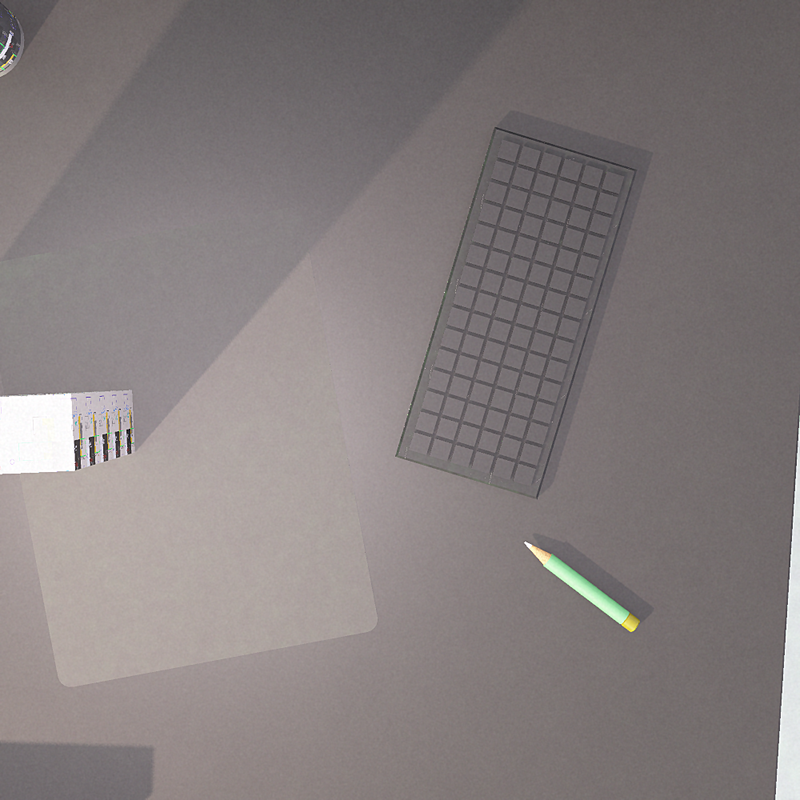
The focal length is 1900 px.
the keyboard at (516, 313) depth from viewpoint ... 5.4 feet.
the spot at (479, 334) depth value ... 5.4 feet.
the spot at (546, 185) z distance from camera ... 5.4 feet.
